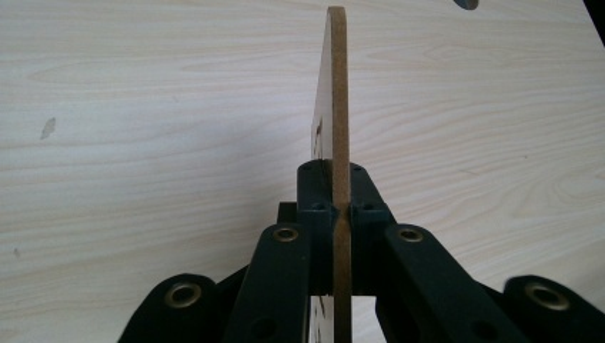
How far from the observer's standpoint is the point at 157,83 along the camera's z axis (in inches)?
9.41

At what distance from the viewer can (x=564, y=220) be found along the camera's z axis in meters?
0.344

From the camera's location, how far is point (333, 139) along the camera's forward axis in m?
0.084

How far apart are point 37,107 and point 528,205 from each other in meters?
0.449

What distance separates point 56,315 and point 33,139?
0.372 ft

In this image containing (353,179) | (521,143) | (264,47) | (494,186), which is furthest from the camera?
(521,143)

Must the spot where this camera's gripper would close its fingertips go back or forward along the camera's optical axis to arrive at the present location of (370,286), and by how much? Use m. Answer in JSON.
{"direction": "back", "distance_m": 0.031}

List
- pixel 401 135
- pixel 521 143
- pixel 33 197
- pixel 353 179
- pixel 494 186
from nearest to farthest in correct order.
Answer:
pixel 353 179, pixel 33 197, pixel 401 135, pixel 494 186, pixel 521 143

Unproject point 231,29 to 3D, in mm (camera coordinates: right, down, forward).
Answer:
(-62, -126, 272)

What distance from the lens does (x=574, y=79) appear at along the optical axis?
0.419 m

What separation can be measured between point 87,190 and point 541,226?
0.422 m

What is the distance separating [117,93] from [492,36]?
42.3cm

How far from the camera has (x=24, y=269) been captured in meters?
0.185

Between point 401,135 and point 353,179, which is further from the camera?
point 401,135

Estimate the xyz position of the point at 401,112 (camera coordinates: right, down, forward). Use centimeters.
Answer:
(9.9, -5.9, 30.8)

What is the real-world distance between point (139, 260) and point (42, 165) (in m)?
0.089

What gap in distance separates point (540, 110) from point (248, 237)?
0.385m

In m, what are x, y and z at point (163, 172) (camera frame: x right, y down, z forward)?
(-0.101, 0.000, 0.224)

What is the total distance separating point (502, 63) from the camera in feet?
1.245

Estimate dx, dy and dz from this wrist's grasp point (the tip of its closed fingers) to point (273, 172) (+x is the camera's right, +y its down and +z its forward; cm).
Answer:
(-3.3, -0.7, 13.7)

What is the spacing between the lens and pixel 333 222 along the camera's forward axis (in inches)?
3.17

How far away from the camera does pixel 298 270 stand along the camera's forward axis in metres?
0.063

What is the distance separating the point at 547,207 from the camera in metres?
0.340

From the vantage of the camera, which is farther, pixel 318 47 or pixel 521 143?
pixel 521 143

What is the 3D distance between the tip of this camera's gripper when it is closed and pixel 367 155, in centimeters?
17.8

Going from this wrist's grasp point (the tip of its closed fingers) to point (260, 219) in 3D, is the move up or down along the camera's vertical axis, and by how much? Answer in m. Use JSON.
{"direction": "down", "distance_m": 0.029}

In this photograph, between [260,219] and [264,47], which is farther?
[264,47]
